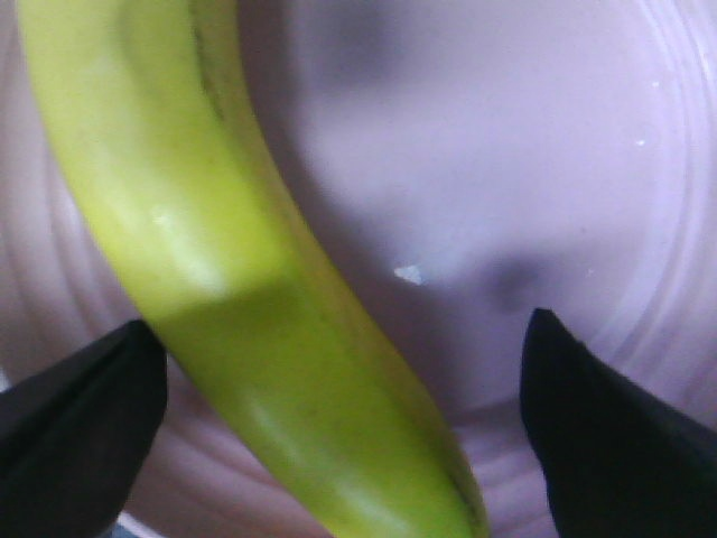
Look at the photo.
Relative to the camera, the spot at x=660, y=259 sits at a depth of 141 millimetres.
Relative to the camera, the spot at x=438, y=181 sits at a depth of 141 millimetres.
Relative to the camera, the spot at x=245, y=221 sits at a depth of 98 millimetres.
